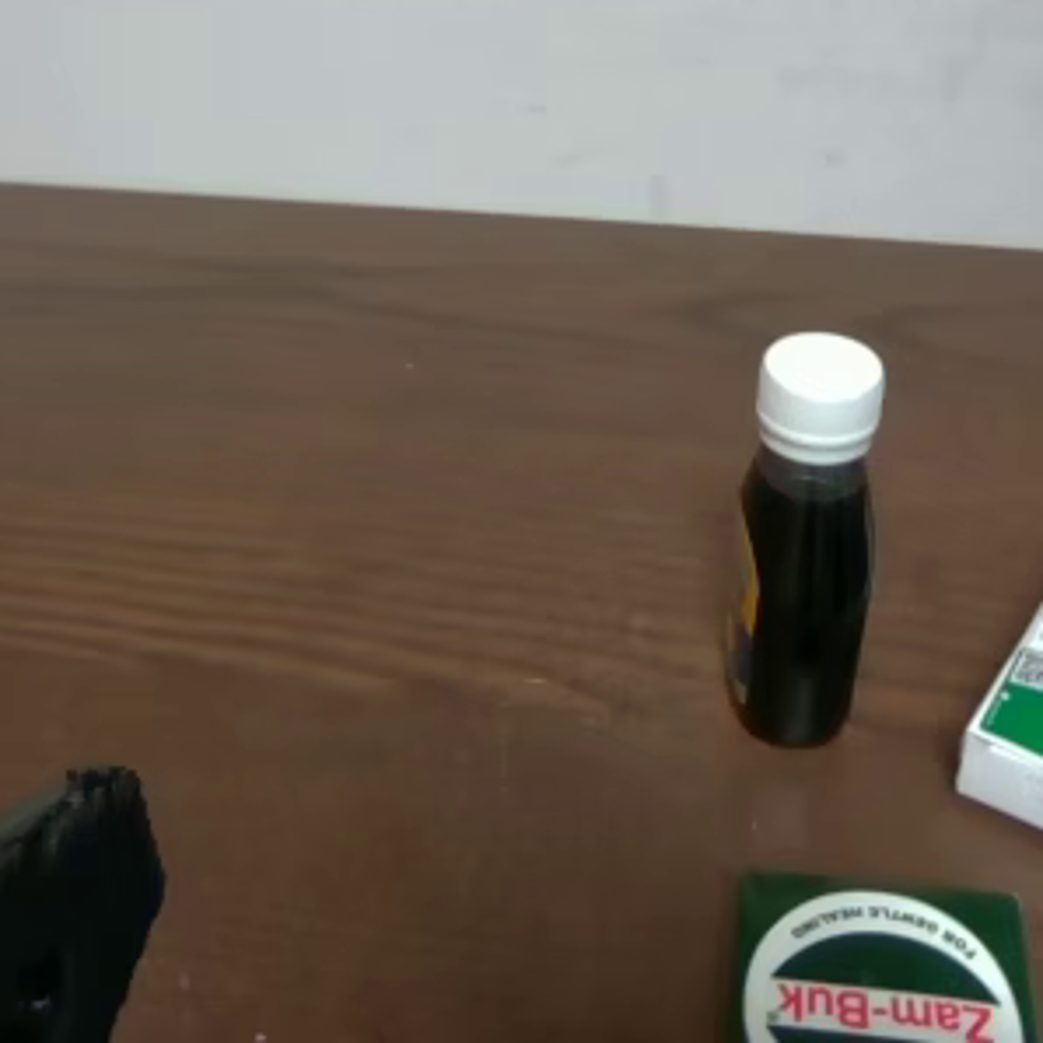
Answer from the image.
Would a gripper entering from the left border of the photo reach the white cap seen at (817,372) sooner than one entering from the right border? No
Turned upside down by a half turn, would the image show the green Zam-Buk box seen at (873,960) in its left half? Yes
